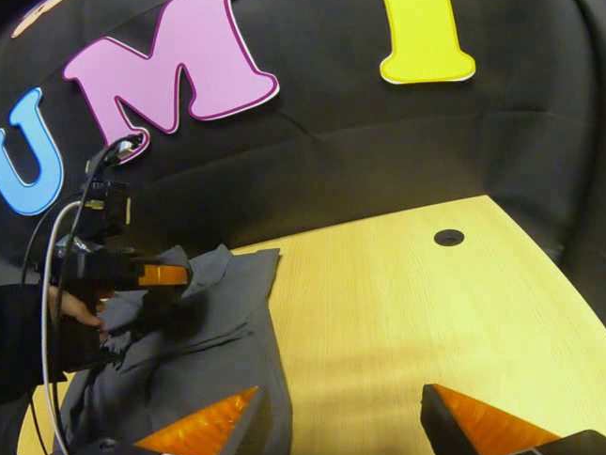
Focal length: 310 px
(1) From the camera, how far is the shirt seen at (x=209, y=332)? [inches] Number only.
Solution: 17.4
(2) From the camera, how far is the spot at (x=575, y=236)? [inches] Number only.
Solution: 18.8
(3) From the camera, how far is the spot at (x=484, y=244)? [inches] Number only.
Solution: 17.2
